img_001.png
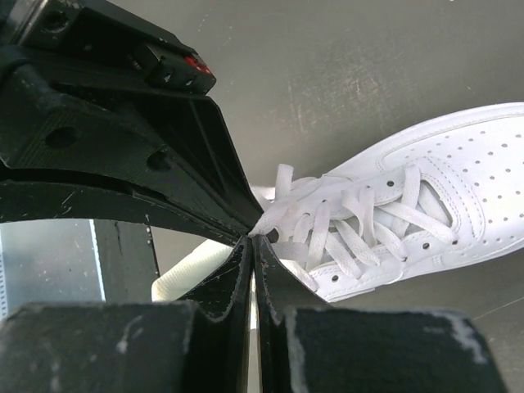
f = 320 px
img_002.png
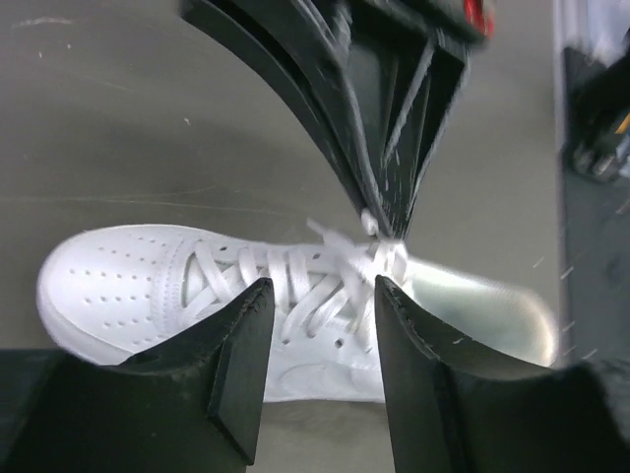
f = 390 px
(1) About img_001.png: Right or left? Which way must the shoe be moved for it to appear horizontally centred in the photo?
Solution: Left
